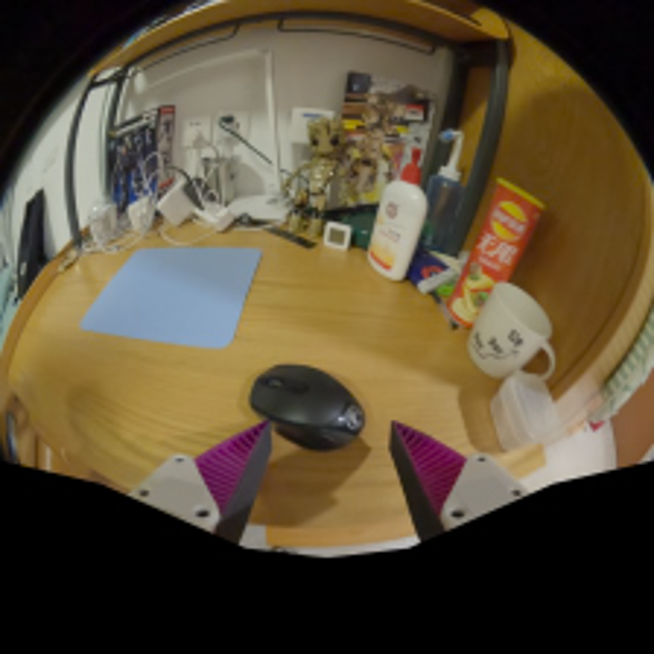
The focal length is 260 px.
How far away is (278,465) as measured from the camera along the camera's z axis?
17.9 cm

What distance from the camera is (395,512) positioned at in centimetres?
15.8

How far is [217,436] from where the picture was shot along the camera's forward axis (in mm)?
187

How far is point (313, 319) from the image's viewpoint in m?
0.301

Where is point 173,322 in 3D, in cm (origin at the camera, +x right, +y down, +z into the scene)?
(-18.3, -0.4, 26.6)

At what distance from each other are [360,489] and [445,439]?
0.096 meters

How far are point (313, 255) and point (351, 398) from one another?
27.3 cm

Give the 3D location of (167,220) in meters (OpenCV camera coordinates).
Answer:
(-0.370, -0.245, 0.468)

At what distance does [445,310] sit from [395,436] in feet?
0.831

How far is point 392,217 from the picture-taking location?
32.2 cm

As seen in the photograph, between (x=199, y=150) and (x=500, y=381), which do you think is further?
(x=199, y=150)

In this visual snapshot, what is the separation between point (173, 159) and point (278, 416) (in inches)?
26.42

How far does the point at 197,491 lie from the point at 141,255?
45.6cm

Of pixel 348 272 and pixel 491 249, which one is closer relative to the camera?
pixel 491 249

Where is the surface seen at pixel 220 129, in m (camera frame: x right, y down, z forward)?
(-0.251, -0.459, 0.419)

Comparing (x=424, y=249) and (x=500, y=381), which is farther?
(x=424, y=249)

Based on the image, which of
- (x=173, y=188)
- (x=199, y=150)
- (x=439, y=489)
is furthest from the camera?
(x=199, y=150)

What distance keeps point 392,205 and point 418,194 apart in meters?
0.042

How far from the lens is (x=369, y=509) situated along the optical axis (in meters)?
0.159

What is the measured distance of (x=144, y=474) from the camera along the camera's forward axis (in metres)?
0.142

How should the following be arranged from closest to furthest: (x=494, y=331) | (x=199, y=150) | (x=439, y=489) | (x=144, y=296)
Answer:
(x=439, y=489) < (x=494, y=331) < (x=144, y=296) < (x=199, y=150)

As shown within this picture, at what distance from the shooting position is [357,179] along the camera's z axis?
18.76 inches

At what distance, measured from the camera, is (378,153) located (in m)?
0.432
